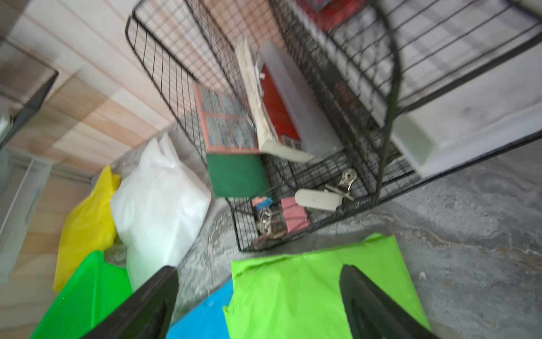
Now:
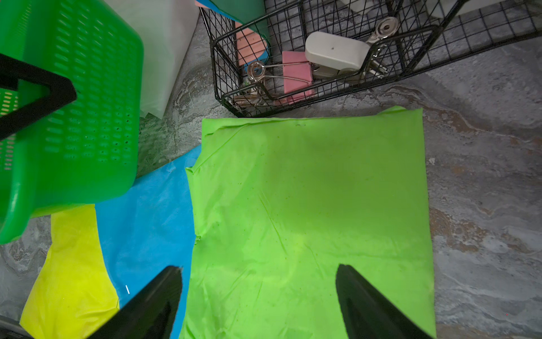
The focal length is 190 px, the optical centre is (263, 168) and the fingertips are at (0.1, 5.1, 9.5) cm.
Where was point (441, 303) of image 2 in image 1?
out of view
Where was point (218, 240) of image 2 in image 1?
out of view
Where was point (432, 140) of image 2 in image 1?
[415, 255]
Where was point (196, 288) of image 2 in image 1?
out of view
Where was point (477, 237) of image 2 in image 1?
out of view
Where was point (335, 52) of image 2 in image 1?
[316, 202]
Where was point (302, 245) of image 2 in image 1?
out of view
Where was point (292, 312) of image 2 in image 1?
out of view
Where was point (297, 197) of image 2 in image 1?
[315, 331]
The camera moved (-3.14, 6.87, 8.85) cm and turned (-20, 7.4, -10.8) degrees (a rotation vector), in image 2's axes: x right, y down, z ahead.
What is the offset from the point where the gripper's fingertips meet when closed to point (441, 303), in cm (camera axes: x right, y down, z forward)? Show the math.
Same point in image 1: out of view, so can't triangulate
Depth by eye: about 18.1 cm
Right of the camera: about 17.1 cm
Down from the camera: about 12.1 cm
Offset = (right, down, depth) - fingertips = (17.1, 12.1, 18.1) - (0.1, 5.1, 9.5) = (17.0, 7.0, 8.6) cm
Would closing now pinch that exact spot? no
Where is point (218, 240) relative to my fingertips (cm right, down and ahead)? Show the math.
Same point in image 1: out of view, so can't triangulate
Depth by eye: about 19.8 cm
Right of the camera: about -4.7 cm
Down from the camera: about 7.1 cm
Offset = (right, down, depth) - fingertips = (-4.7, 7.1, 19.8) - (0.1, 5.1, 9.5) = (-4.8, 2.0, 10.3) cm
Would closing now pinch that exact spot? no
